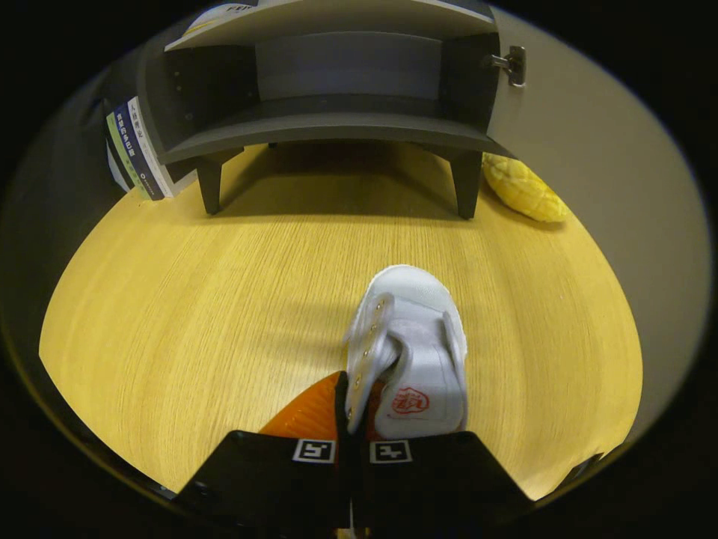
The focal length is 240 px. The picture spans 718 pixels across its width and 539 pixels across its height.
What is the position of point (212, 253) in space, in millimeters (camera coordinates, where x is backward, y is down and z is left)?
(-240, -22, 164)

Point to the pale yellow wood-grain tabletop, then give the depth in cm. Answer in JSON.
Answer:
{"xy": [186, 314], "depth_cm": 19.2}

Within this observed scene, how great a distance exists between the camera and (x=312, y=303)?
8.11 inches

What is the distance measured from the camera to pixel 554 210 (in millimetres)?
252

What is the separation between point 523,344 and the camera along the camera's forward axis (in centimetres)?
17.7

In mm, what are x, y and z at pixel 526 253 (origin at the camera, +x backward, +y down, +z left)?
(-246, -25, -202)

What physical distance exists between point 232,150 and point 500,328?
14.80 inches

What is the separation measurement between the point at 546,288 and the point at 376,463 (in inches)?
10.36

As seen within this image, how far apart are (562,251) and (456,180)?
187 mm

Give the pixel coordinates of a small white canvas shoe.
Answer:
(411, 352)

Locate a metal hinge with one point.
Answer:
(514,65)

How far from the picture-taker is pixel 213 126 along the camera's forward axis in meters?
0.221

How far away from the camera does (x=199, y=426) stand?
12.7 centimetres

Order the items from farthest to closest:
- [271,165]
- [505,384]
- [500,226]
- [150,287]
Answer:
[271,165], [500,226], [150,287], [505,384]

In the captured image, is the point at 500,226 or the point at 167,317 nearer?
the point at 167,317

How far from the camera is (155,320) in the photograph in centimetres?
18.4

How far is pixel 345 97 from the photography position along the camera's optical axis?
0.929 ft

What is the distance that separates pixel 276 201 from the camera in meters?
0.296

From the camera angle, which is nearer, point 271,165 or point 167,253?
point 167,253

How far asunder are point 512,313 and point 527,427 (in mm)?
128
